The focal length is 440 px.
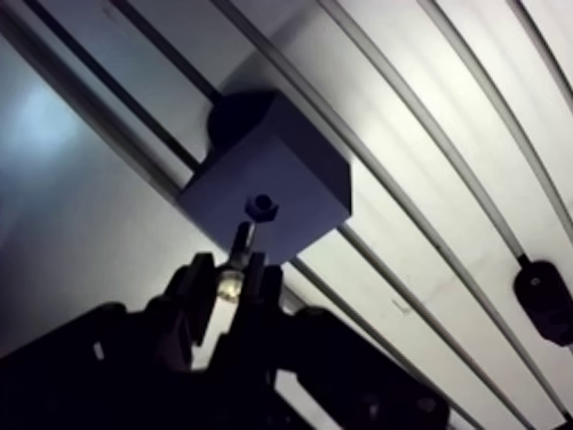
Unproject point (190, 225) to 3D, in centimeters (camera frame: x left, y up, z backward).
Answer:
(7.4, -0.8, -33.5)

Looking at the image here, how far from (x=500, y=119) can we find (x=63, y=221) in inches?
14.08

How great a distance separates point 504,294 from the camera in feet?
1.14

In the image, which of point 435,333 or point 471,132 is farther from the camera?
point 435,333

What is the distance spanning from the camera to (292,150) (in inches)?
9.22

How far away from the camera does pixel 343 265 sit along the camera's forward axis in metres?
0.35

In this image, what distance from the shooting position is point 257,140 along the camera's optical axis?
9.10 inches

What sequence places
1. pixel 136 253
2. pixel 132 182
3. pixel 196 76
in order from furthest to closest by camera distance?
pixel 136 253
pixel 132 182
pixel 196 76

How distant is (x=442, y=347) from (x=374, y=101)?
0.802 ft

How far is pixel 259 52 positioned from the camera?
27.4 cm

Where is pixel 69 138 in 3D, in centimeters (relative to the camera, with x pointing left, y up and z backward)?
(16.9, 5.9, -30.7)

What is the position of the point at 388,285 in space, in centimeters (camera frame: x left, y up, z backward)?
(-8.4, -5.8, -35.5)

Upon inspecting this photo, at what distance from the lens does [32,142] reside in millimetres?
312

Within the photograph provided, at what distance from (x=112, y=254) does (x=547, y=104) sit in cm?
36.6

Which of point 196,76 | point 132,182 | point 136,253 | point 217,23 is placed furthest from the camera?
point 136,253

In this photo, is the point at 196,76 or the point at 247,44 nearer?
the point at 247,44

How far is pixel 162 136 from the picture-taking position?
31.5cm

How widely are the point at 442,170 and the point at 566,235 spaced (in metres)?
0.13

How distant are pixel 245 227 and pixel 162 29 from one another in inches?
6.33

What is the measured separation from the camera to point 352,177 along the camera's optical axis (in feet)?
1.02

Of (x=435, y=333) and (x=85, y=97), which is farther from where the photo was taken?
(x=435, y=333)

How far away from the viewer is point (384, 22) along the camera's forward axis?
0.832ft

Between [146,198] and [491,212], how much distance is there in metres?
0.27
